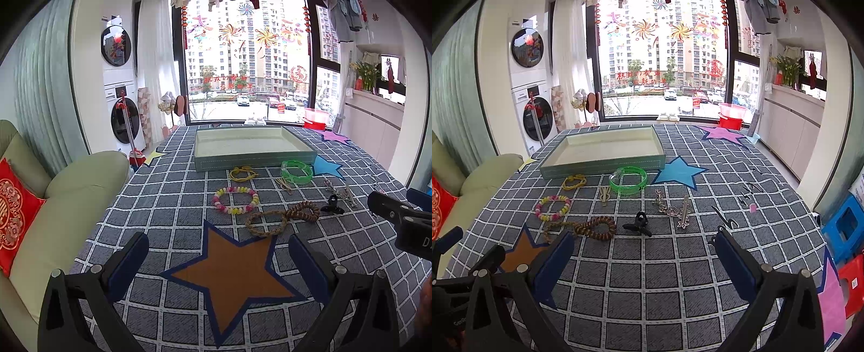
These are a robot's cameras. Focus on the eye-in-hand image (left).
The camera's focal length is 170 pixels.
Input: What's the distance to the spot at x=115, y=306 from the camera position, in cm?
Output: 12.4 cm
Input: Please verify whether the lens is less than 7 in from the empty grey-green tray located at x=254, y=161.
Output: nope
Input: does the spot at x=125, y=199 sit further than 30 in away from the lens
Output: nope
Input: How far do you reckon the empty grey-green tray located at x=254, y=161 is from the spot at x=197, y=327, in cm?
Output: 31.0 cm
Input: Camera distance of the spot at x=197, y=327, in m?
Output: 0.116 m
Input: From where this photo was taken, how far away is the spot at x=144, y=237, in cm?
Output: 9.7 cm
